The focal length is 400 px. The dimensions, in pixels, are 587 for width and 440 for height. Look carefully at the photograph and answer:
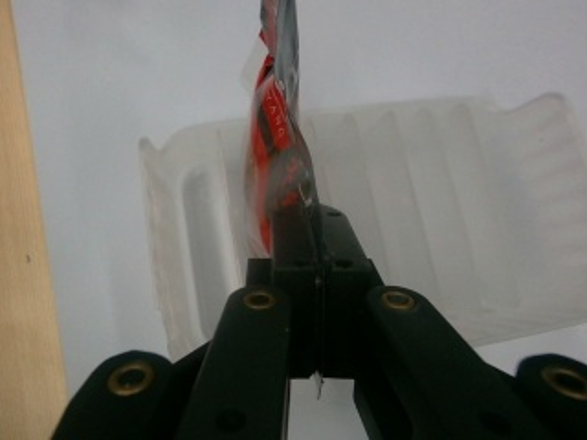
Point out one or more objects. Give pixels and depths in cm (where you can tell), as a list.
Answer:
- slotted clear bin (556, 228)
- glossy red packet (277, 138): 12.5 cm

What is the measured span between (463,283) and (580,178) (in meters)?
0.085

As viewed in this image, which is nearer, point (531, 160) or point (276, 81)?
point (276, 81)

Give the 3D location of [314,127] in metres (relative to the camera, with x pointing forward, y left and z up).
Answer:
(0.237, -0.012, 0.055)

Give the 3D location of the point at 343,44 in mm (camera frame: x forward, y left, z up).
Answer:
(324, -40, 141)

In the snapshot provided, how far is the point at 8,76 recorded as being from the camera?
0.944 feet

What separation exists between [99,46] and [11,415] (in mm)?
261

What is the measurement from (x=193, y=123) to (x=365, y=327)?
0.245 m

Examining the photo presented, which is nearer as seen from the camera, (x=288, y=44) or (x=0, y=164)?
(x=288, y=44)

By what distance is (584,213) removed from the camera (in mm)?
229

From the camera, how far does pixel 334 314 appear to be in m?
0.082

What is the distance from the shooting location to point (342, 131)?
23.8cm

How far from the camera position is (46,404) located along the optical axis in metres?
0.243

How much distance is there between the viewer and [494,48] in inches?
13.70

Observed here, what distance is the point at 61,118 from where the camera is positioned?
0.889 ft

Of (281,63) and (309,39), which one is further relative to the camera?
(309,39)

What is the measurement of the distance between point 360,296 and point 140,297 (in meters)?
0.209

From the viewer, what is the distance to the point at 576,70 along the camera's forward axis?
0.358 m
